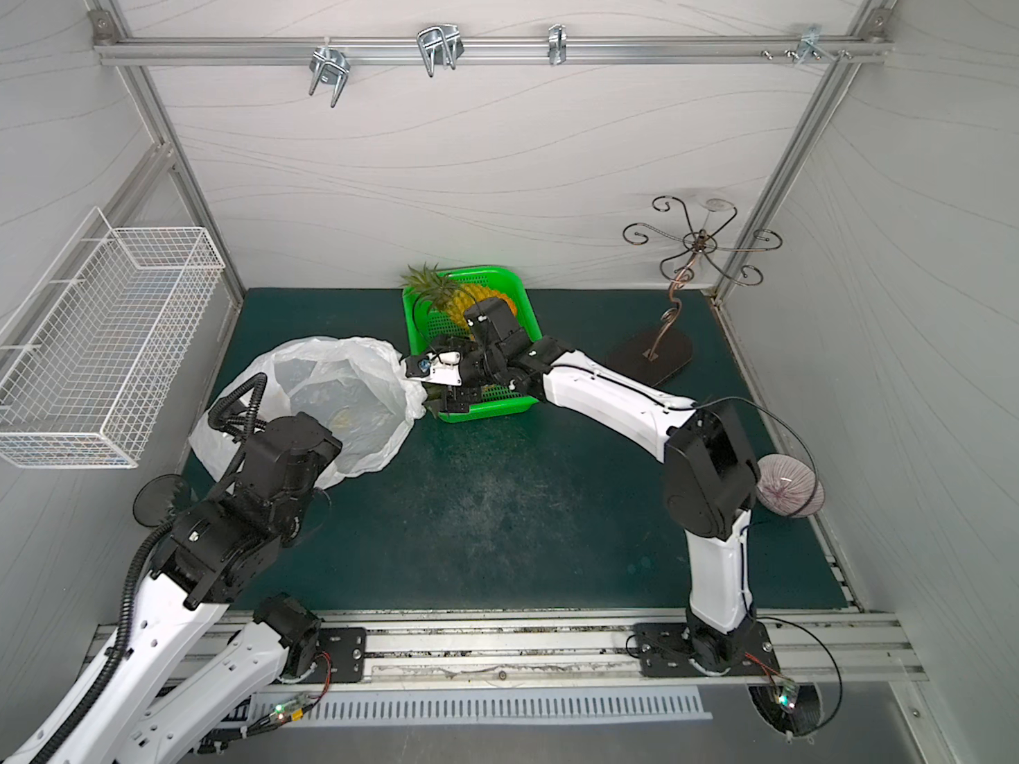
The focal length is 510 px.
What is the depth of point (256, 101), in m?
0.903
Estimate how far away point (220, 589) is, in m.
0.434
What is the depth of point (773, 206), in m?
1.055
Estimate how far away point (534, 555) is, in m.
0.844
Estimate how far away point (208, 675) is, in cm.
56.4
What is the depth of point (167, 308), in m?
0.668
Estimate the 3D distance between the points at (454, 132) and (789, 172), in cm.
66.4
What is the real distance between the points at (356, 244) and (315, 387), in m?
0.340
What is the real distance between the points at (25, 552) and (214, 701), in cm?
32.8
